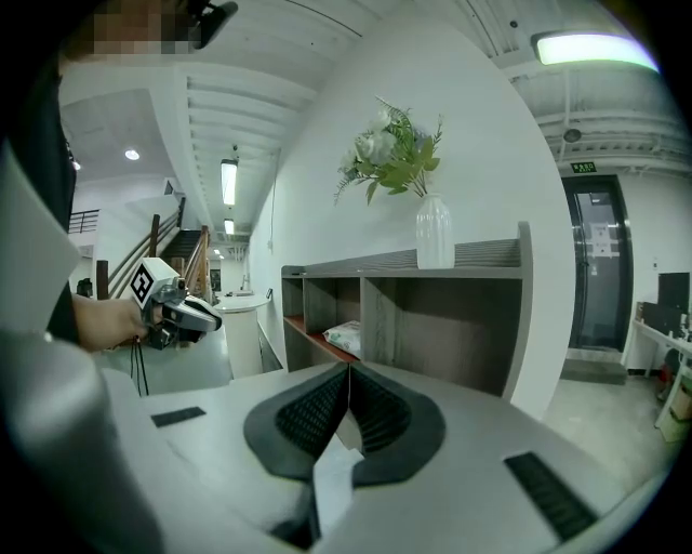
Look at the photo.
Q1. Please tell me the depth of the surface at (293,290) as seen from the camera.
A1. Maybe 0.839 meters.

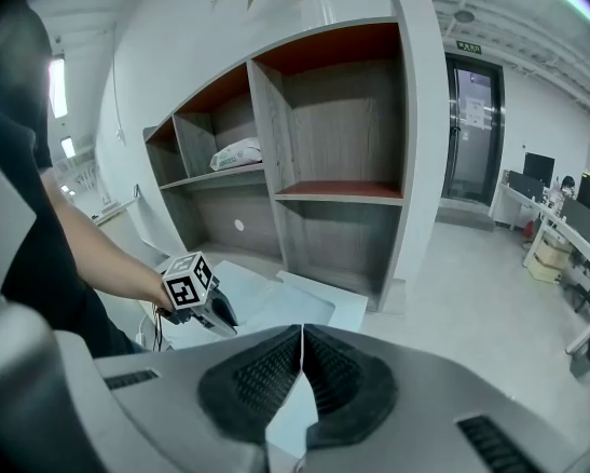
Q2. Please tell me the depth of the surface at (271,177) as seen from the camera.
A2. Maybe 0.318 meters.

